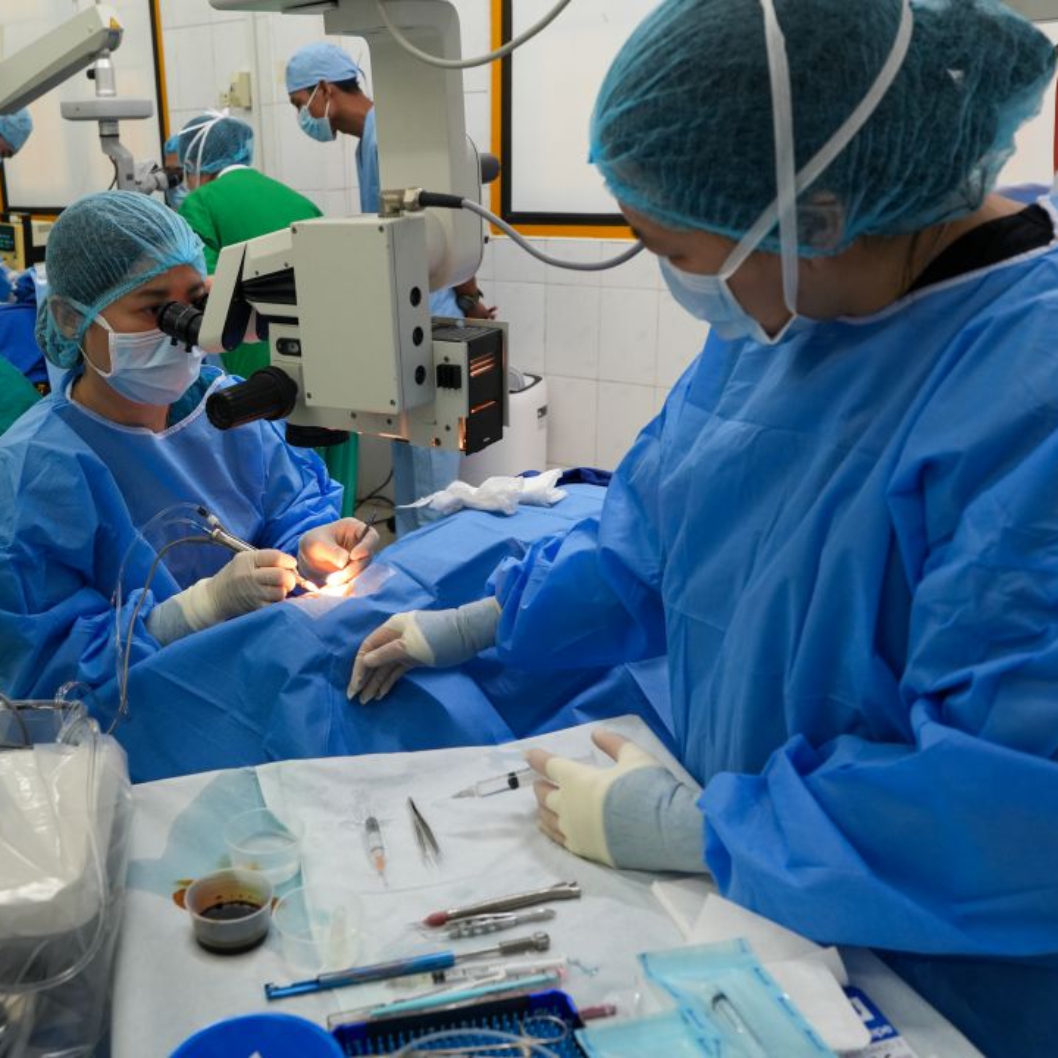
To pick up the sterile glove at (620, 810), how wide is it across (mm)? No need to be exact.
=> I'd estimate 88 millimetres.
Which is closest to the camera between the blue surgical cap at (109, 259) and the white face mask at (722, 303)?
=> the white face mask
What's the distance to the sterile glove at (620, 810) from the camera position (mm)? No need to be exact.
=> The camera is 1042 millimetres from the sterile glove at (620, 810).
